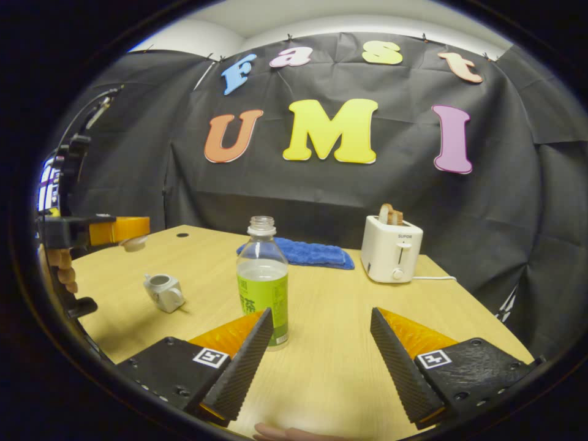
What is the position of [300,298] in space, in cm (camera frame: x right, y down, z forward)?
(0.9, 19.3, 40.0)

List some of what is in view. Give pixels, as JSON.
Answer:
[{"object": "open teapot", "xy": [163, 292]}, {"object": "teapot lid", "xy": [133, 244]}, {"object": "water bottle", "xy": [263, 278]}]

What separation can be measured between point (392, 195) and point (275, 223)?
0.47m

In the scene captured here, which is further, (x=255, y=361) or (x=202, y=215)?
(x=202, y=215)

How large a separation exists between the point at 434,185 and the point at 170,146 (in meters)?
1.46

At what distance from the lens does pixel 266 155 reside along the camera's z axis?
0.80 metres

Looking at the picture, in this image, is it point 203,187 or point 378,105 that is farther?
point 203,187

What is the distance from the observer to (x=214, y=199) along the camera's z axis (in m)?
0.92

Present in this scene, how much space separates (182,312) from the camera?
0.29 m

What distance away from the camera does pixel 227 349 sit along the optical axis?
8.2cm

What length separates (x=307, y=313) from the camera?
343 mm

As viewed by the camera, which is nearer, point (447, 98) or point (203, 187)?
point (447, 98)

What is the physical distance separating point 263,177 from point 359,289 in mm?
616

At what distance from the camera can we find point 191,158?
969 millimetres

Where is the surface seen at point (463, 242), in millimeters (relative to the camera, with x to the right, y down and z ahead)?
(594, 86, 499)

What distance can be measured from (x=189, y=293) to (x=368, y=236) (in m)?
0.52

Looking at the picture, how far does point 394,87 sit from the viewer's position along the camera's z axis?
0.53 metres

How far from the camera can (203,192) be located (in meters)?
0.95
